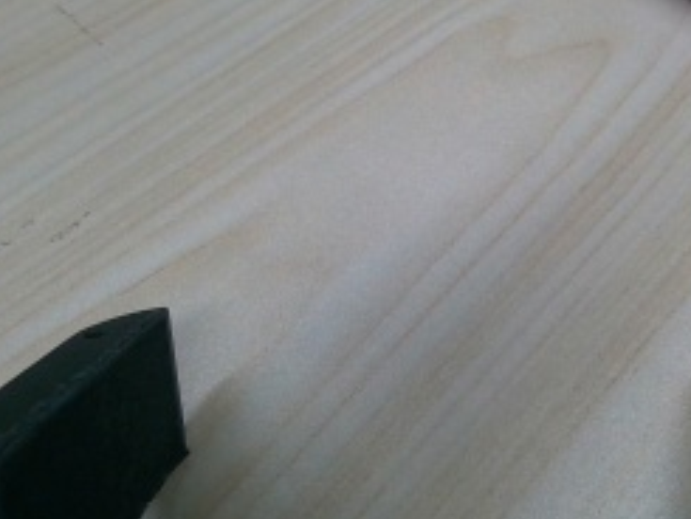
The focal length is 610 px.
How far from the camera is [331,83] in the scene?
0.136 meters

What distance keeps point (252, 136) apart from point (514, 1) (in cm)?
7.0

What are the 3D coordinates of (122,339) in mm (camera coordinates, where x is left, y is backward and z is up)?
(27, -78, -10)

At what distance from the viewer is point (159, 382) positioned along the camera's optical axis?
0.083 metres

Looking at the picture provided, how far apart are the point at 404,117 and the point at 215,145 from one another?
0.128 feet

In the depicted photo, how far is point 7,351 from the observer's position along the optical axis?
11.2 cm

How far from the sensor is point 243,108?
5.30 inches

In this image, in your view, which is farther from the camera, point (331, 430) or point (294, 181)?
point (294, 181)

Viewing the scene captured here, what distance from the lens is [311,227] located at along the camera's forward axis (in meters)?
0.118

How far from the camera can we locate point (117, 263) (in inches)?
4.66

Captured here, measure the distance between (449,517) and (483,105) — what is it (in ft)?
0.271

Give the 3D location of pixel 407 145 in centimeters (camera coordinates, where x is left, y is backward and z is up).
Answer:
(-1.3, -12.5, 2.3)

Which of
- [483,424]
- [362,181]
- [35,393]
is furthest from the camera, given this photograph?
[362,181]

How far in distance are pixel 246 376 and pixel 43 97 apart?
0.081 metres

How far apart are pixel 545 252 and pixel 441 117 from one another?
38mm

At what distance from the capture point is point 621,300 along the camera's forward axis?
10.4cm

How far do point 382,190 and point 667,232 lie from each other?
0.055 m

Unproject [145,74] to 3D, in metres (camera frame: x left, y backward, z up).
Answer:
(0.043, -0.142, 0.040)

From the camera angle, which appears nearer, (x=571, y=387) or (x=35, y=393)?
(x=35, y=393)

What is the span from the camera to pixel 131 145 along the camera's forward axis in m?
0.132

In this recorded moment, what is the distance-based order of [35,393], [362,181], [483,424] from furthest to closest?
[362,181], [483,424], [35,393]

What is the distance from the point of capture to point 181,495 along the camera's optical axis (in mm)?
96

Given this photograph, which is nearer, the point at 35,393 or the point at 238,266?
the point at 35,393
